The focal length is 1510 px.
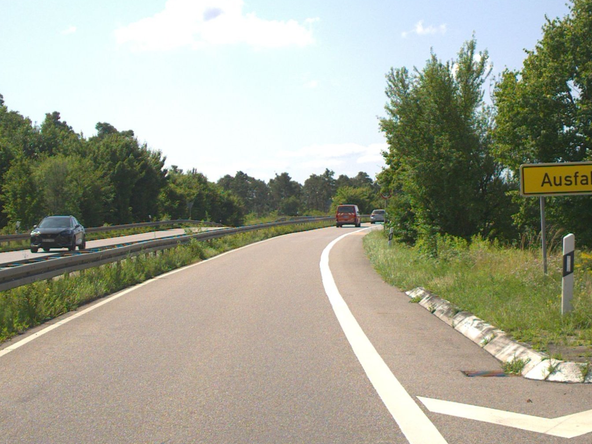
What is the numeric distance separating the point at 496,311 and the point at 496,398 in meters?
6.97

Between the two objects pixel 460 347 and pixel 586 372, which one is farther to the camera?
pixel 460 347

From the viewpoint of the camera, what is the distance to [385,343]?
1778cm

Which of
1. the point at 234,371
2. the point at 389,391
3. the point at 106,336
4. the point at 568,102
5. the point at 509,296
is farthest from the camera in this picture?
the point at 568,102

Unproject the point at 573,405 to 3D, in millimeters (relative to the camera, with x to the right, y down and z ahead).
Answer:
(2221, 1454, 12060)

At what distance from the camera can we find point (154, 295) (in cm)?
2842

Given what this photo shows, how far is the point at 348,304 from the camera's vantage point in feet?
81.7

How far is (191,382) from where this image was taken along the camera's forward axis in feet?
45.5

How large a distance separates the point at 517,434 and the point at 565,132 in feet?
78.6

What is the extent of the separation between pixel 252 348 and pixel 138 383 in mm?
3549

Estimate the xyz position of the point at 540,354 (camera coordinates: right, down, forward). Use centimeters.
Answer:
(240, 129, 1480)

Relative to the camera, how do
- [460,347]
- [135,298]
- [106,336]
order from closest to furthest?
[460,347]
[106,336]
[135,298]

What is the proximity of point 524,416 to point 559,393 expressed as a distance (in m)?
1.61

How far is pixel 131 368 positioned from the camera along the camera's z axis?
15.1 metres

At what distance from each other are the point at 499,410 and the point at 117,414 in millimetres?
2992

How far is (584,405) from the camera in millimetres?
12089

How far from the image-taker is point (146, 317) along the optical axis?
22.1 meters

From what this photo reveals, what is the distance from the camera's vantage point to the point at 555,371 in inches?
541

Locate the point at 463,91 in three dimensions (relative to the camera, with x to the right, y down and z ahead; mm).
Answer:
(4989, -3840, 44787)

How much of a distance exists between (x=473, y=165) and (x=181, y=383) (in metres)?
31.4

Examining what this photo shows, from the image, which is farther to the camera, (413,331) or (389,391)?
(413,331)

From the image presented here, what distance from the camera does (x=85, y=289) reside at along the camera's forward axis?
25.2 m
